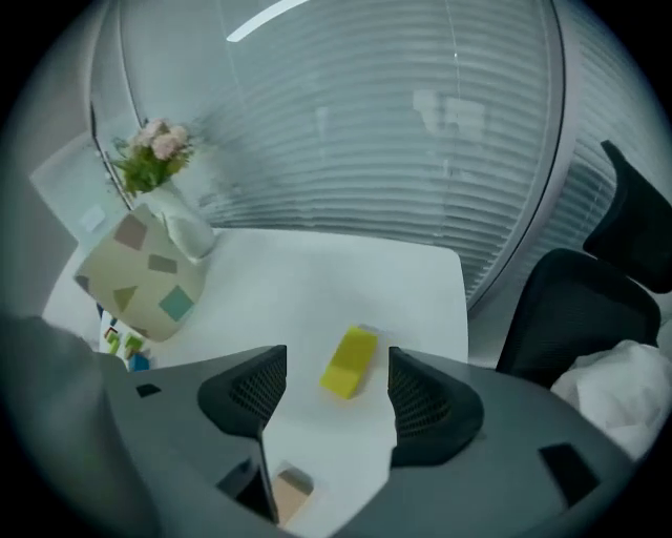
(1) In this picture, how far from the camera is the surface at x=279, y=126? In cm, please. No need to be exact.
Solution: Roughly 21 centimetres.
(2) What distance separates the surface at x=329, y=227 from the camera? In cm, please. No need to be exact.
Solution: About 35 centimetres.
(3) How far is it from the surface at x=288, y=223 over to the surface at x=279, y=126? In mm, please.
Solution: About 218 millimetres apart.
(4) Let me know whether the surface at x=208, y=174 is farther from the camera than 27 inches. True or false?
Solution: False.
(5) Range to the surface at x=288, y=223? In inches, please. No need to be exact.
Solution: The camera is 15 inches from the surface at x=288, y=223.
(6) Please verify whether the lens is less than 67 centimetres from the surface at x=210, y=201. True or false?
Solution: True.
